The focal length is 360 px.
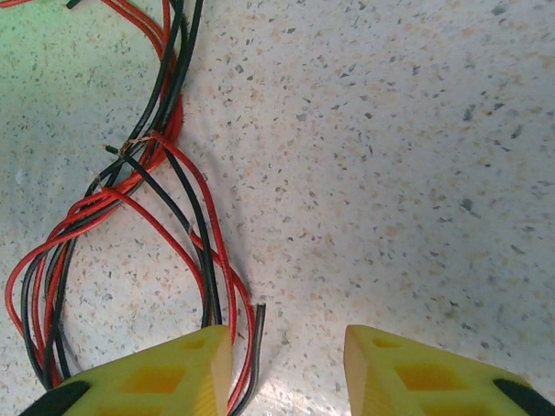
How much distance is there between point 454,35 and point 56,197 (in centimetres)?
21.8

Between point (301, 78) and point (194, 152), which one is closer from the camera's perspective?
point (301, 78)

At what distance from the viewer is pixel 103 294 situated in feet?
0.626

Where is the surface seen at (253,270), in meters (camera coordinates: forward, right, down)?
(0.154, -0.010, 0.027)

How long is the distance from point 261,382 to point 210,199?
0.081 metres

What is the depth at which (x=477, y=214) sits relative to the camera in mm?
120

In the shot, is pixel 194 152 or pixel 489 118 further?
pixel 194 152

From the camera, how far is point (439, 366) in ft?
0.226

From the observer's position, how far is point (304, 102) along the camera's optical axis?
149 mm

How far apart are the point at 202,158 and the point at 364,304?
97mm

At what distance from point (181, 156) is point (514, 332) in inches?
5.68

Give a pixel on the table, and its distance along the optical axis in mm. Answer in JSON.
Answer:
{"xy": [427, 170], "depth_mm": 128}

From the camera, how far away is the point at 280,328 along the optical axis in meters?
0.147

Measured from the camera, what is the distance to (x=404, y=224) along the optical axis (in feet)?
0.426

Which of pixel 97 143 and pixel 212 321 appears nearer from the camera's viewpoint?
pixel 212 321

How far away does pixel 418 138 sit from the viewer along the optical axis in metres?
0.130

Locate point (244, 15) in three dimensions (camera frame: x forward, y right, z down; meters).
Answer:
(0.164, -0.015, -0.088)

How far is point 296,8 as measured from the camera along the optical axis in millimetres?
154

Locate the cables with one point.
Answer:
(161,198)
